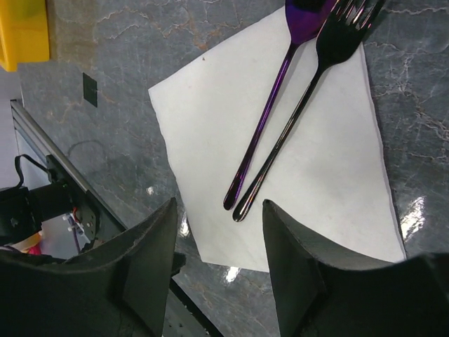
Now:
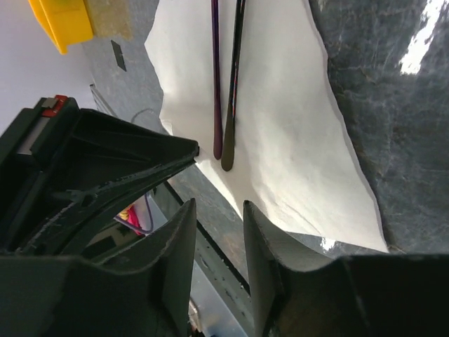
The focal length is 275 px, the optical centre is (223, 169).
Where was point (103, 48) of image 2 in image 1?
[62, 74]
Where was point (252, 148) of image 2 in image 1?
hidden
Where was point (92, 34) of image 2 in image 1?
[48, 56]
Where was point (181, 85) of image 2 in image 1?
[187, 143]
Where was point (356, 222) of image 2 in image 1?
hidden
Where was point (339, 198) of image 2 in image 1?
hidden
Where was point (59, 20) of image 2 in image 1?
[15, 36]
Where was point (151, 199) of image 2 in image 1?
[84, 237]
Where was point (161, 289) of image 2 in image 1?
on the gripper
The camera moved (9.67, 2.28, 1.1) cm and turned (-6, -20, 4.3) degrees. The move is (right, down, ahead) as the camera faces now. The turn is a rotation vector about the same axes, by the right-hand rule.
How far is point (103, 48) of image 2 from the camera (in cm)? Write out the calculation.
In image 1: (62, 74)
Lens distortion: small
With the camera's turn undone = (62, 74) rotated by (6, 20, -4.3) degrees = (163, 63)
Parallax in x = 163 − 103 = 60 px
Pixels from centre = 163 − 223 = -60 px
Depth = (focal length × move right − pixels from centre × move ahead) ÷ parallax = (275 × 9.67 − (-60) × 1.1) ÷ 60 = (2659.25 − (-66)) ÷ 60 = 2725.25 ÷ 60 = 45.4 cm
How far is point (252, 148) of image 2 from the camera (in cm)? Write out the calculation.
In image 1: hidden, so can't triangulate
Depth ≈ 19.7 cm
